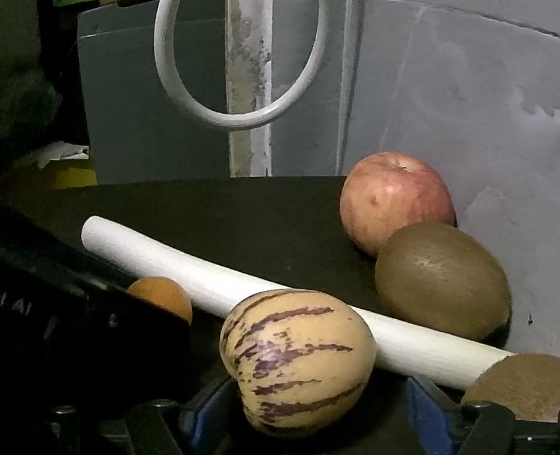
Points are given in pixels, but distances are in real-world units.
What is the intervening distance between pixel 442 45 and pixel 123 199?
9.59 inches

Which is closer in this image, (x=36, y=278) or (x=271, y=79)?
(x=36, y=278)

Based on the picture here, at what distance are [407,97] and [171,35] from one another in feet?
0.772

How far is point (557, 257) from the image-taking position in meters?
0.152

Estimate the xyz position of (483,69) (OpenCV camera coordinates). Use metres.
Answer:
(0.102, -0.084, 0.205)

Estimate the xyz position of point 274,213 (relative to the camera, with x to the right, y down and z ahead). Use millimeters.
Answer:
(-4, -9, 302)

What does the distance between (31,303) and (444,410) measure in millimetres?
107

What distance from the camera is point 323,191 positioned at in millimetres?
328

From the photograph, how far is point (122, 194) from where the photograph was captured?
1.076 ft

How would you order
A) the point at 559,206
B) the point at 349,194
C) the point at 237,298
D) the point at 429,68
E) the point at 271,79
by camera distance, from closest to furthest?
the point at 559,206
the point at 237,298
the point at 349,194
the point at 429,68
the point at 271,79

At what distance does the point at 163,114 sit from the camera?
3.110 ft

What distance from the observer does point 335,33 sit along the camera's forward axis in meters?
0.476

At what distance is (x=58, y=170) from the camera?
4.728ft

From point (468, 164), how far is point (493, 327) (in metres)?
0.095

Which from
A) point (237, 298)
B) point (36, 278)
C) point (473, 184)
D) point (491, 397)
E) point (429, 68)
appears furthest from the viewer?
point (429, 68)

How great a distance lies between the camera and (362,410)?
0.166 m

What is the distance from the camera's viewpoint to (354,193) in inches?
9.59

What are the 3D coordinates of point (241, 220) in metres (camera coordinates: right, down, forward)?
(-0.025, -0.005, 0.296)

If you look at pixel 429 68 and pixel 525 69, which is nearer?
pixel 525 69

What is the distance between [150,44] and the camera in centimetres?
86.6

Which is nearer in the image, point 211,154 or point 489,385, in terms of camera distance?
point 489,385

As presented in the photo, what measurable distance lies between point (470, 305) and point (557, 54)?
0.110 metres

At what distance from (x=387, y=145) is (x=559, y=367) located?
11.21 inches
